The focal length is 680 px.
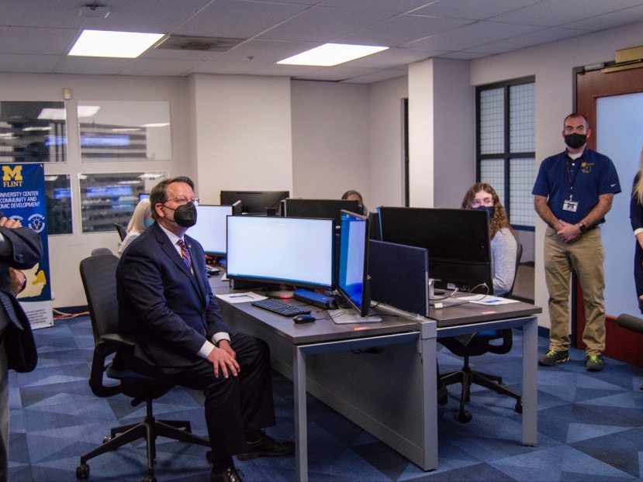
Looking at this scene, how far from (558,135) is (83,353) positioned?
160 inches

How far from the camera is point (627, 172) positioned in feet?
15.5

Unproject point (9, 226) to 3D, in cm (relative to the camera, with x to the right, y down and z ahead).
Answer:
(-102, -5, 224)

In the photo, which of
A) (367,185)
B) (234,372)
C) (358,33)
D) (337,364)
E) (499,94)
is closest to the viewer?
(234,372)

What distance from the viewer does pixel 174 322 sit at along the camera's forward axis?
2.83m

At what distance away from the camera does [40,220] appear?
249 inches

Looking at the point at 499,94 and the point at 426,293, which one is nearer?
the point at 426,293

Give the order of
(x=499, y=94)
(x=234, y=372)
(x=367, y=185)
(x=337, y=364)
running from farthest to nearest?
1. (x=367, y=185)
2. (x=499, y=94)
3. (x=337, y=364)
4. (x=234, y=372)

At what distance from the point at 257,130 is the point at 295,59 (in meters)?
1.18

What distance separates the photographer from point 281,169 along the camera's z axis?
7.25 m

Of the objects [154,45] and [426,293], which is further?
[154,45]

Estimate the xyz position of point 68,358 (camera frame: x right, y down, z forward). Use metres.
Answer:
(-1.92, 0.89, 5.19)

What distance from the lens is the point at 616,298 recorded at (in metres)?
4.89

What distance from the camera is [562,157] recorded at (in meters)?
4.69

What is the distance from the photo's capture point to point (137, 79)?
22.9 feet

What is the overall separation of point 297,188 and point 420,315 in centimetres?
496

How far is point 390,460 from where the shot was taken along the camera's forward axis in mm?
3163

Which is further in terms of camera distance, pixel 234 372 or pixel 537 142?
pixel 537 142

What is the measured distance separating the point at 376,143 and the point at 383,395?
505cm

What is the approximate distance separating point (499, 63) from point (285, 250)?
10.9 ft

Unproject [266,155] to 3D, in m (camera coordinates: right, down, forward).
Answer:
(-0.58, -0.91, 7.17)

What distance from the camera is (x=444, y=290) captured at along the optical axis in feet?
11.8

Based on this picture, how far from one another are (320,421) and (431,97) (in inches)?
136
